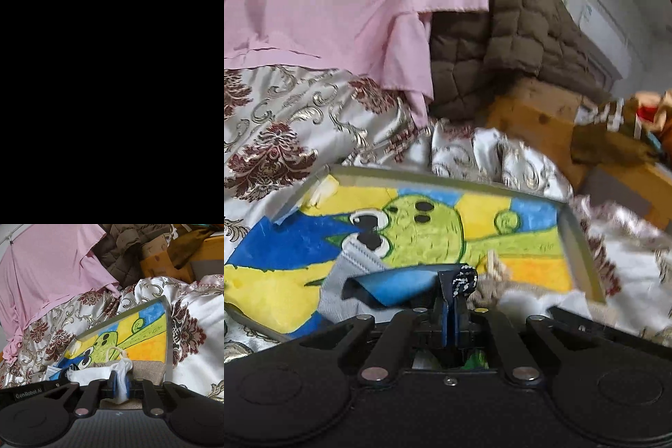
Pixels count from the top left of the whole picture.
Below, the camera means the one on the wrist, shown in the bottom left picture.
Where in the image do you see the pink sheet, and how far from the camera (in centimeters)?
(49,267), 85.9 centimeters

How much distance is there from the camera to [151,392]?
0.074 meters

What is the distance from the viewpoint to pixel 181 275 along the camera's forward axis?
0.335 metres

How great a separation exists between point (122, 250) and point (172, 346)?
1.658 feet

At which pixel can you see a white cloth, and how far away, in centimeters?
(122, 375), 11.8 centimeters

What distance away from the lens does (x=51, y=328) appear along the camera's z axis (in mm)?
632

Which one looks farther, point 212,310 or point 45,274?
point 45,274

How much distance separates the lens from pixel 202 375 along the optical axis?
5.26 inches

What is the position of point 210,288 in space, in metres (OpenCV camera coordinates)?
(0.184, -0.096, 0.178)

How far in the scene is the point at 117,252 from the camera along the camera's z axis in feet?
1.991

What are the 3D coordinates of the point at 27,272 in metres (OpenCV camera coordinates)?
(-0.742, -0.563, 0.827)

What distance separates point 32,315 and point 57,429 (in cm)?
113.5

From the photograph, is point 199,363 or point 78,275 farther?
point 78,275

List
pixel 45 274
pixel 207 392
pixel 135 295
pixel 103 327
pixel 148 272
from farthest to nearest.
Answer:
pixel 45 274
pixel 148 272
pixel 135 295
pixel 103 327
pixel 207 392

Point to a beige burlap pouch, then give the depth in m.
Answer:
(146, 367), 0.130 m

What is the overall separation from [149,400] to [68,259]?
3.647 ft

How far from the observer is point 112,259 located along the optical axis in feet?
2.136

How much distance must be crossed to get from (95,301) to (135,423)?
61.6 cm

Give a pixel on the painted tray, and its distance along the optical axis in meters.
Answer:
[168, 334], 0.208 meters

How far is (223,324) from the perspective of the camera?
0.114m

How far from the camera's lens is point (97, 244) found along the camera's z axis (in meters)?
0.611
